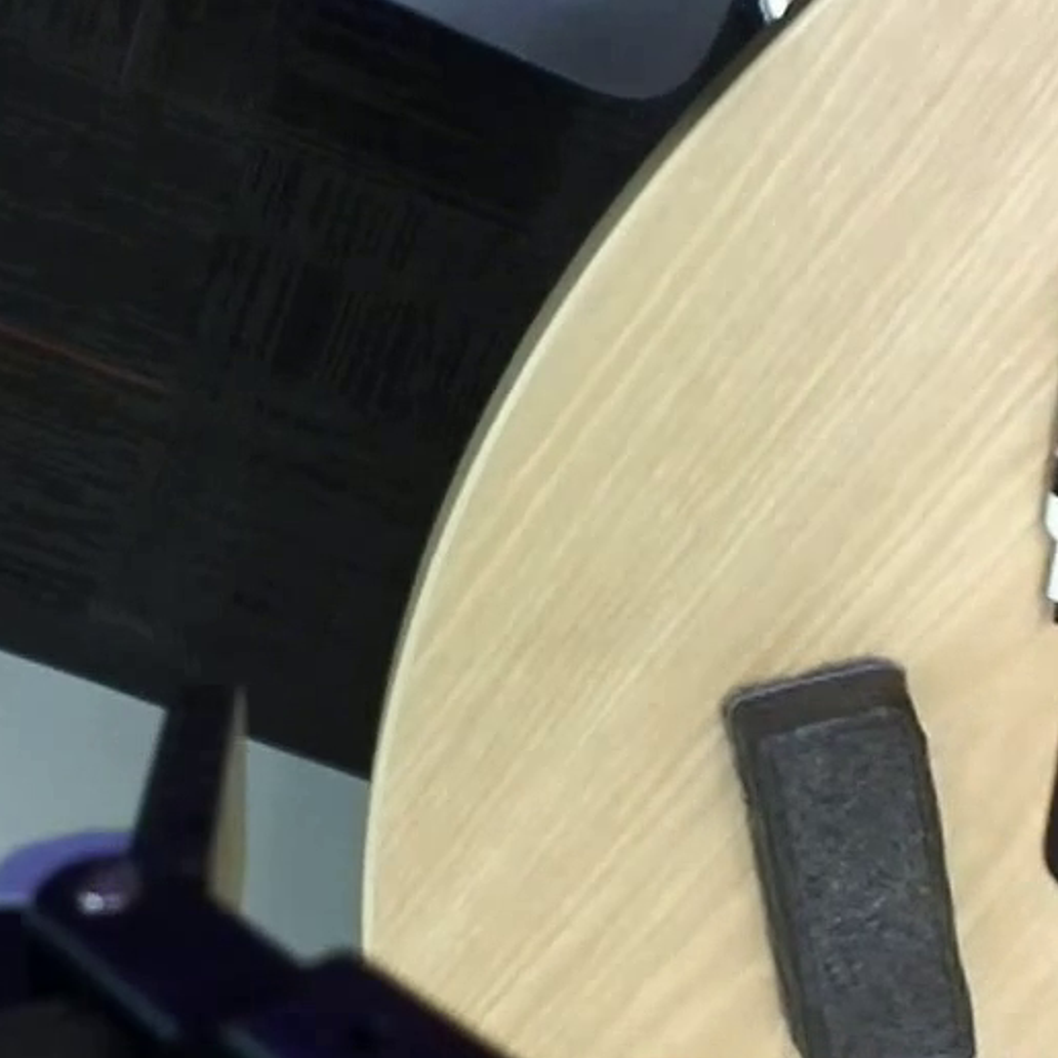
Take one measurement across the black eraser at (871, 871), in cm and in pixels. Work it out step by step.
Real size ≈ 5.1 cm
Endpoints: (762, 894), (943, 857)
Size in the image = √((943 - 762)² + (894 - 857)²) = 185 px
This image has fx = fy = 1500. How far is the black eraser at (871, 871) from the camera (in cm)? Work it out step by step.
Depth = focal length × real size / size in the image = 1500 × 5.1 / 185 = 41.4 cm
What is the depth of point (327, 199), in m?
1.111
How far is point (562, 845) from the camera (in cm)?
45.7
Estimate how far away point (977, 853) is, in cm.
45.4
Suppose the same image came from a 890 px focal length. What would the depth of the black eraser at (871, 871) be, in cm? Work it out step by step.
Depth = focal length × real size / size in the image = 890 × 5.1 / 185 = 24.5 cm
